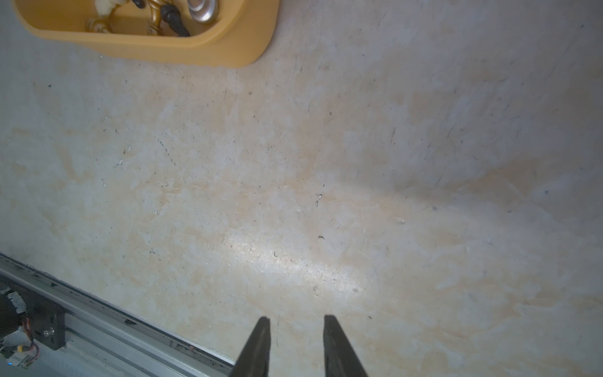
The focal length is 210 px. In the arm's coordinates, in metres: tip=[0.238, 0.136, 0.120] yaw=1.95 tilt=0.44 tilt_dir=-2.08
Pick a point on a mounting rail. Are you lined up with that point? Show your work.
Mounting rail: at (97, 326)
Where the gripper would land: (332, 239)
Error right in the picture ≈ -0.346 m
Error up in the picture ≈ -0.157 m
Picture right, in the arm's axes = (cos(yaw), sin(yaw)) = (cos(1.95), sin(1.95)) = (-0.370, 0.929)
Picture up, in the arm's axes = (-sin(yaw), cos(yaw)) = (-0.929, -0.370)
Move = error right × picture right + error up × picture up = -0.346 × (-0.370, 0.929) + (-0.157) × (-0.929, -0.370) = (0.274, -0.263) m
Target = tip + move = (0.238, 0.136) + (0.274, -0.263) = (0.512, -0.127) m
Distance to move = √(0.274² + (-0.263)²) = 0.380 m
Lined up (within 0.02 m)? 0.380 ≥ 0.02, so no
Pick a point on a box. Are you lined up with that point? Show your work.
Box: at (209, 49)
Where the gripper would land: (332, 239)
Error right in the picture ≈ -0.083 m
Error up in the picture ≈ 0.141 m
Picture right, in the arm's axes = (cos(yaw), sin(yaw)) = (cos(1.95), sin(1.95)) = (-0.370, 0.929)
Picture up, in the arm's axes = (-sin(yaw), cos(yaw)) = (-0.929, -0.370)
Move = error right × picture right + error up × picture up = -0.083 × (-0.370, 0.929) + 0.141 × (-0.929, -0.370) = (-0.100, -0.129) m
Target = tip + move = (0.238, 0.136) + (-0.100, -0.129) = (0.138, 0.007) m
Distance to move = √((-0.100)² + (-0.129)²) = 0.163 m
Lined up (within 0.02 m)? 0.163 ≥ 0.02, so no
